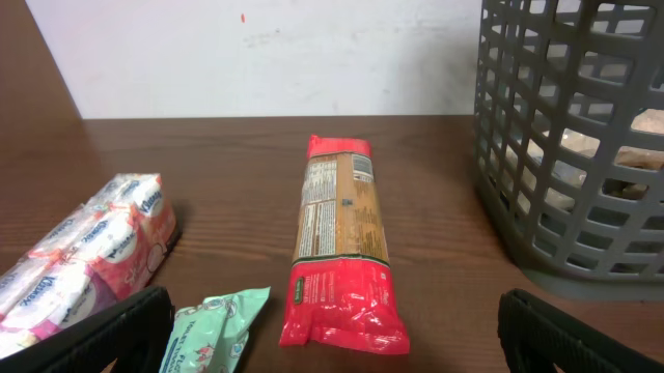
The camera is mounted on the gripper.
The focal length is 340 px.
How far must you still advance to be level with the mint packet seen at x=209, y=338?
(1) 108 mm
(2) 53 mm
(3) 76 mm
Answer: (3) 76 mm
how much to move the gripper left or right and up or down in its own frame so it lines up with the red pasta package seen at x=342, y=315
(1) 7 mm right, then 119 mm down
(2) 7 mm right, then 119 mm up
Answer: (1) 7 mm right, then 119 mm down
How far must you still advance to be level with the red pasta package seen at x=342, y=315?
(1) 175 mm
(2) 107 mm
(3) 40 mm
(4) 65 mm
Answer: (2) 107 mm
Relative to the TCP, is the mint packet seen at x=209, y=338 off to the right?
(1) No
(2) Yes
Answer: (1) No
